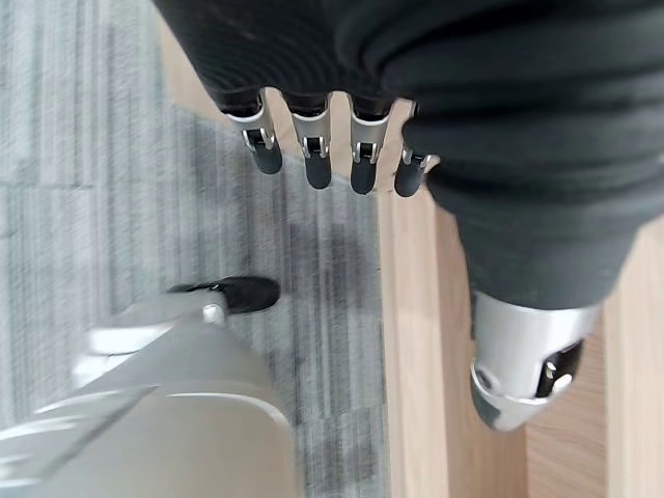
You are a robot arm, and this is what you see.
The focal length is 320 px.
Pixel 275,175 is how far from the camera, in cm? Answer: 61.2 centimetres from the camera.
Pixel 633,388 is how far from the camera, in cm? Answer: 29.9 centimetres from the camera.
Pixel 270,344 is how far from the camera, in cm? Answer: 60.2 centimetres from the camera.
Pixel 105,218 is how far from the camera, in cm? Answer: 51.7 centimetres from the camera.
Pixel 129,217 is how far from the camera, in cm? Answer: 52.9 centimetres from the camera.
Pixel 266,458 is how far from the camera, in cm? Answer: 13.6 centimetres from the camera.
